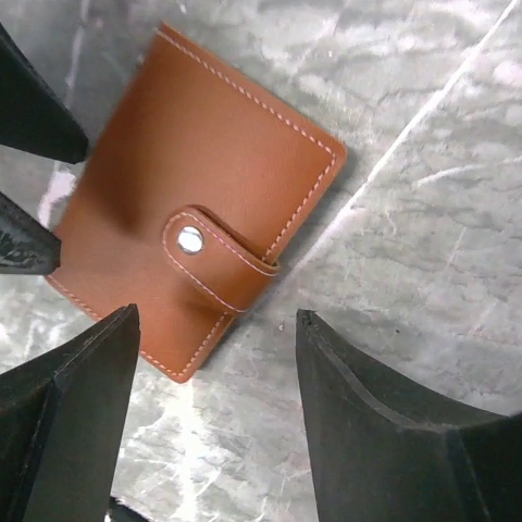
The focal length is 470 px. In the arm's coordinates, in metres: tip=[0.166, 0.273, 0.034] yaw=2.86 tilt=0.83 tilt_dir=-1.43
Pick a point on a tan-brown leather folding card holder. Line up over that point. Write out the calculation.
Tan-brown leather folding card holder: pixel (212, 165)
Where the gripper would land: (229, 310)
Error right in the image ~ -0.006 m
Error up in the image ~ 0.048 m
Image right, in the arm's axes = (cos(yaw), sin(yaw)) = (cos(2.86), sin(2.86)) = (-0.961, 0.278)
Image up, in the arm's axes = (-sin(yaw), cos(yaw)) = (-0.278, -0.961)
Move = error right * image right + error up * image up = -0.006 * (-0.961, 0.278) + 0.048 * (-0.278, -0.961) = (-0.008, -0.048) m
New position = tip + move = (0.166, 0.273) + (-0.008, -0.048) = (0.158, 0.225) m
Length of the move = sqrt((-0.008)**2 + (-0.048)**2) = 0.049 m
Lined up before moving (within 0.02 m)? 0.049 >= 0.02, so no
